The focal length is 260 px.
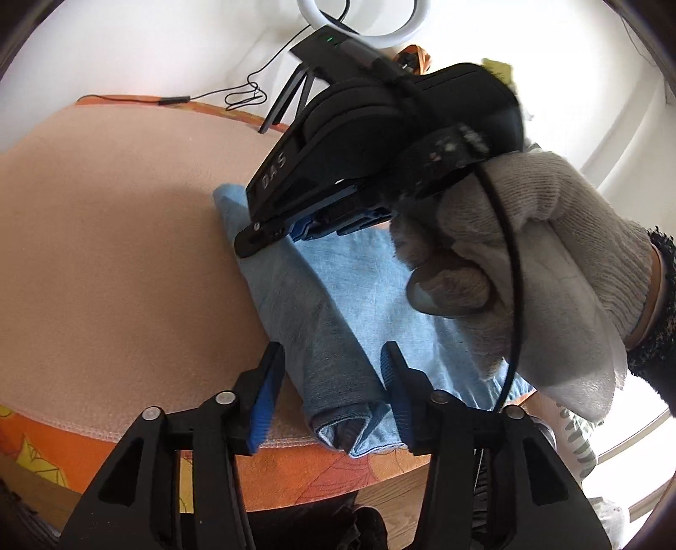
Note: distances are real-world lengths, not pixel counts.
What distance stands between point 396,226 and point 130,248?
0.199m

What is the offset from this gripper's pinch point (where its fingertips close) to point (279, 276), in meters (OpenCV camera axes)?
(-0.032, -0.036, 0.020)

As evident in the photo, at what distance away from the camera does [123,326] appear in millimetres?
126

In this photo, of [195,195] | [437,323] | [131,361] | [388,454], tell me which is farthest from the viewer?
[437,323]

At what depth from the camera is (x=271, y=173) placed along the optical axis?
98 millimetres

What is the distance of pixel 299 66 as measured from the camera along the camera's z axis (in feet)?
1.160

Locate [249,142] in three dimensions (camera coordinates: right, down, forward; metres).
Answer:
(-0.141, -0.229, 0.375)

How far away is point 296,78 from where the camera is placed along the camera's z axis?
367 millimetres

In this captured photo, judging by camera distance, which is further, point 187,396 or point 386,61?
point 187,396

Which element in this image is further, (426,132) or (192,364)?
(192,364)

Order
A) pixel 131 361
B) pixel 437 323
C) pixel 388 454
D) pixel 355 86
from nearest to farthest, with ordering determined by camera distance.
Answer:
pixel 355 86
pixel 131 361
pixel 388 454
pixel 437 323

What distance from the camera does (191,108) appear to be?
14.92 inches

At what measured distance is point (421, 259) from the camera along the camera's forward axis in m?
0.104

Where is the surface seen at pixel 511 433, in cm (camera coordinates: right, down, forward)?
(5.1, 4.4, 5.0)

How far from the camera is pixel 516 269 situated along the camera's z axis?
75 mm

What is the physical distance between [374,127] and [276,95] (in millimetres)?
553

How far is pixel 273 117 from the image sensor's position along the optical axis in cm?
40.7

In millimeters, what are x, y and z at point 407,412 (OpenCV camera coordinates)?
(24, 44, 74)

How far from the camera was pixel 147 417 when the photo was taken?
5.7 cm

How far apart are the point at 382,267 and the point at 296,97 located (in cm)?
45.0

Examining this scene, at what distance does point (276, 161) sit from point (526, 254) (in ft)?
0.339

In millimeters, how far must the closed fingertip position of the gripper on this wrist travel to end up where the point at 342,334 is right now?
10

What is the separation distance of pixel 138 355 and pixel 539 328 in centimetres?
20.6

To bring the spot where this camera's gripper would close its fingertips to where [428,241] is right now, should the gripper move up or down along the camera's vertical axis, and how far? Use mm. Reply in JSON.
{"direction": "up", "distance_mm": 50}

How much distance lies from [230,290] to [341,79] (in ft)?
0.533

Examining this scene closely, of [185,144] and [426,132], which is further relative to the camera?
[185,144]

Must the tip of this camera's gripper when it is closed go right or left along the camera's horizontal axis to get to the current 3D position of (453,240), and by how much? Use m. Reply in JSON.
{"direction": "right", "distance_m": 0.048}
